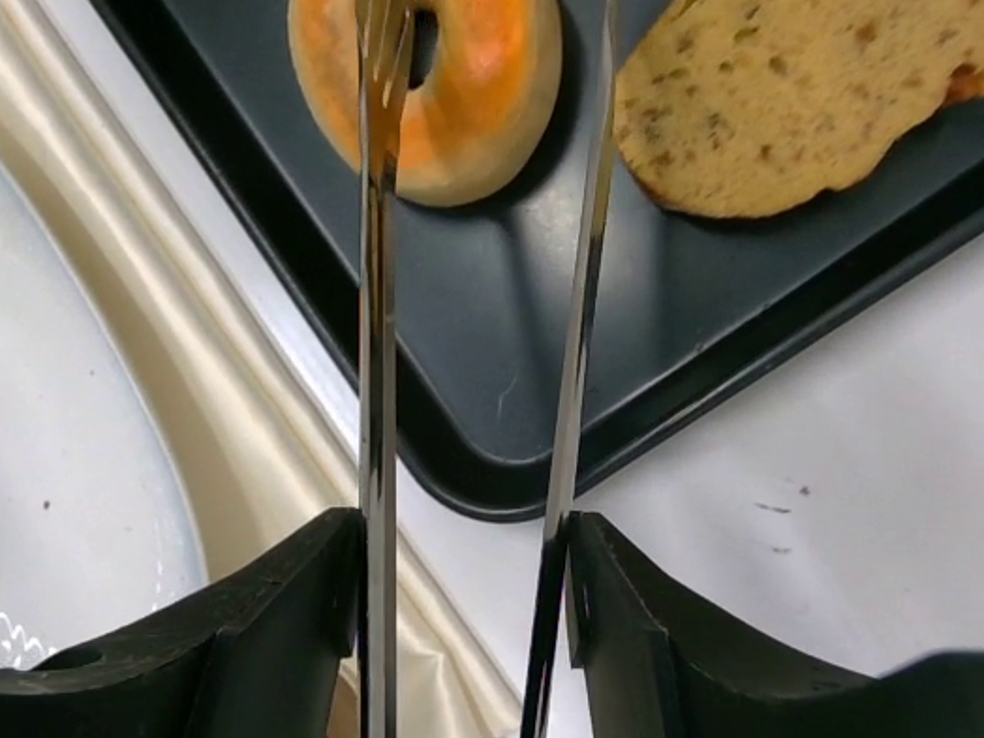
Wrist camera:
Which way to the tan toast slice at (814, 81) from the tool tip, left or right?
right
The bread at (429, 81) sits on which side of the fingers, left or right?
left
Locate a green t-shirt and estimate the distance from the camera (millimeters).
not visible
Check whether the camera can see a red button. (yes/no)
no
